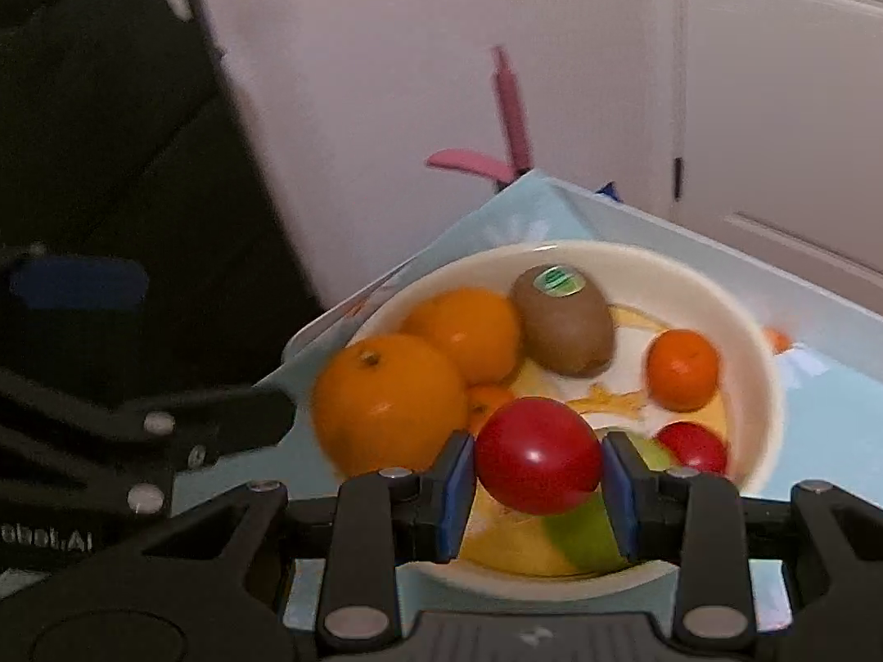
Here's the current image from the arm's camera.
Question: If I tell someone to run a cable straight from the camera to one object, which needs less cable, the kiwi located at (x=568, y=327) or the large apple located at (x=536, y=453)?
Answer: the large apple

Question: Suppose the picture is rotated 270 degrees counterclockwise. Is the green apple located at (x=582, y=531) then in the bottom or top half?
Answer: bottom

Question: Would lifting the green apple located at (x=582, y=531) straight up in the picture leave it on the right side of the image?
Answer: yes

